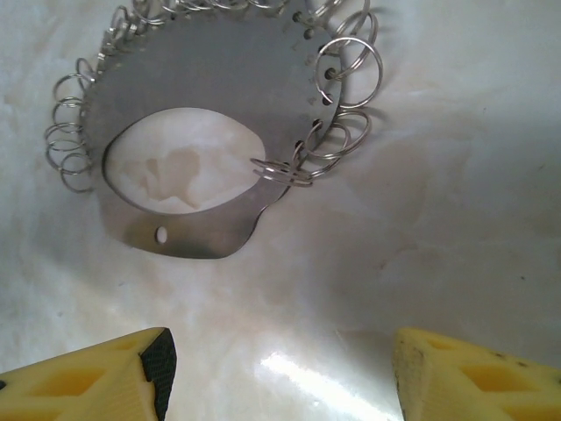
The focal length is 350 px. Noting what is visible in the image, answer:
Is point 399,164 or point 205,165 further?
point 205,165

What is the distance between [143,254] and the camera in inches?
6.83

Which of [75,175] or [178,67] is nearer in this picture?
[178,67]

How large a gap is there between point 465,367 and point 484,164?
0.055 meters

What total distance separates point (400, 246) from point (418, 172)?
0.076 ft

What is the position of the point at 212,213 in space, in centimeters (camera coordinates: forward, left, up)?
(15.0, 2.9, 0.0)

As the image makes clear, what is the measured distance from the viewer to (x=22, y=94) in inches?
10.77

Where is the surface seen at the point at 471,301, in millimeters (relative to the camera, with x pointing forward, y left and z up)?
(94, -52, -24)

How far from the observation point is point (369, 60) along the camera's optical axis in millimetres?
116

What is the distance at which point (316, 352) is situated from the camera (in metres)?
0.118

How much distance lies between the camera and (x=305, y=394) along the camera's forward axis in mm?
119

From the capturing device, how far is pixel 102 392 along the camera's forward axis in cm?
6.1

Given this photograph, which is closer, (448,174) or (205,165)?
(448,174)

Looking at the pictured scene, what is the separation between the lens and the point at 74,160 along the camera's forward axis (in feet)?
0.719

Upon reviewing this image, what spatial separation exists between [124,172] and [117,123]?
0.030 m

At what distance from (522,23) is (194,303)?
15.0cm

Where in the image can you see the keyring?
(211, 79)

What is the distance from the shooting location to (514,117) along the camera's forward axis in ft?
0.301
